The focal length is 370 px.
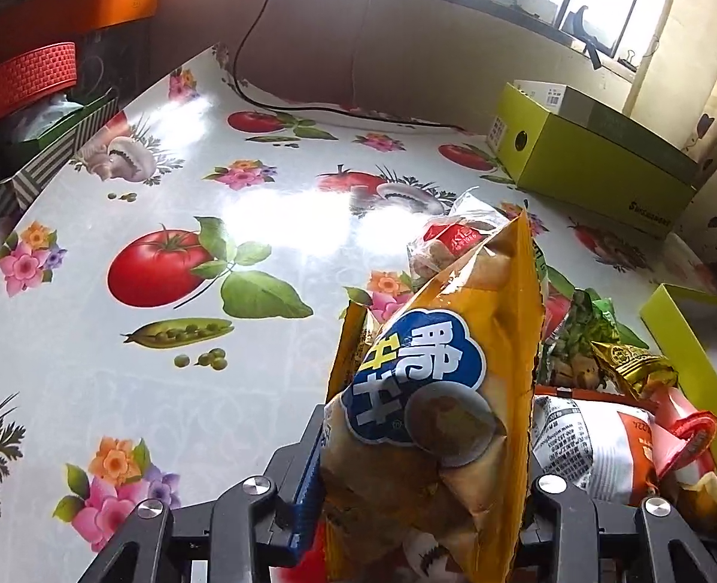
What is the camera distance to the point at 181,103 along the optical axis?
1.070ft

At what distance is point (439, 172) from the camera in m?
0.35

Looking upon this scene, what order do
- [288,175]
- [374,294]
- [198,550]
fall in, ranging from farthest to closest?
1. [288,175]
2. [374,294]
3. [198,550]

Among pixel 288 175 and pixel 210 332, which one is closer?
pixel 210 332

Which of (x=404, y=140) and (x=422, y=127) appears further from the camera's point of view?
(x=422, y=127)

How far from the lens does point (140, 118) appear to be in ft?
0.90

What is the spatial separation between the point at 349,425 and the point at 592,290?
0.842 ft

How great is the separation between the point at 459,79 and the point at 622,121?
0.32 metres

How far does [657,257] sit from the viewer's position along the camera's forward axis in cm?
34.7

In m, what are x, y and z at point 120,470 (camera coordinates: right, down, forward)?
(-0.098, 0.067, 0.112)

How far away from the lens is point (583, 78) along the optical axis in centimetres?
51.4

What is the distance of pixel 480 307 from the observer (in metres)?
0.09

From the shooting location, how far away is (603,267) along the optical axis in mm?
285

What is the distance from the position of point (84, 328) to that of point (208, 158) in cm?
19.8

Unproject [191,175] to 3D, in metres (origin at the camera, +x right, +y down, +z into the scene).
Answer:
(-0.139, -0.097, 0.273)

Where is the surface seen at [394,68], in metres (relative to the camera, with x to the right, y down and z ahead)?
(0.049, -0.374, 0.532)

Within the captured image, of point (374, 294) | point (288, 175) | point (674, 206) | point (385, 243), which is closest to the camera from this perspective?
point (374, 294)

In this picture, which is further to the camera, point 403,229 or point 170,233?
point 403,229

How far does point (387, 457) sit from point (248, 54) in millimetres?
620

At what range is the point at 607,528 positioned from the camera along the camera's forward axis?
2.14 inches

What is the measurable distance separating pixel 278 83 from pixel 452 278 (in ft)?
1.89

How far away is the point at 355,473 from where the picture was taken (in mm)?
83
